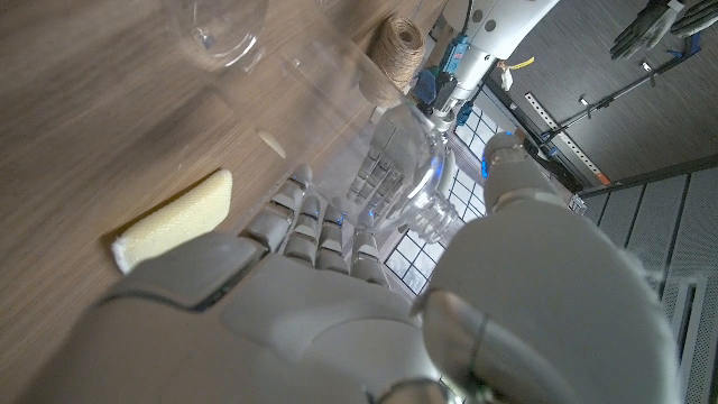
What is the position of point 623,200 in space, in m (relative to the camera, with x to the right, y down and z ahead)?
(1.867, -0.069, 1.794)

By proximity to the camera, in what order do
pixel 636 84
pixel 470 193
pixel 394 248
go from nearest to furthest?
pixel 394 248 → pixel 470 193 → pixel 636 84

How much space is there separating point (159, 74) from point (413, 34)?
1.098 feet

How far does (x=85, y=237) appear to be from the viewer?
0.546 feet

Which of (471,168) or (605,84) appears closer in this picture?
(471,168)

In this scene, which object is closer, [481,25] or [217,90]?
[217,90]

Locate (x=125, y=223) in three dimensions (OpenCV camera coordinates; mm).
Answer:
(-181, 9, 189)

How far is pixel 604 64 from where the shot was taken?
1.48m

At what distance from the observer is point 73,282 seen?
0.19m

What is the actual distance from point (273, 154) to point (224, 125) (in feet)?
0.44

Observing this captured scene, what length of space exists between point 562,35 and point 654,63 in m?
0.47

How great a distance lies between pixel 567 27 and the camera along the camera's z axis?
1466mm

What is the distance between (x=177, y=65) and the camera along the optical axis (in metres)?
0.14

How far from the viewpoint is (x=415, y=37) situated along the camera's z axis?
1.174 feet

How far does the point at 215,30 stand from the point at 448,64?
7.07 inches

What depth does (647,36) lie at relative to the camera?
102.8 centimetres

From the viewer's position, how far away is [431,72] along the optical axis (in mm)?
227

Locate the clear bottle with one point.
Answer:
(404, 168)
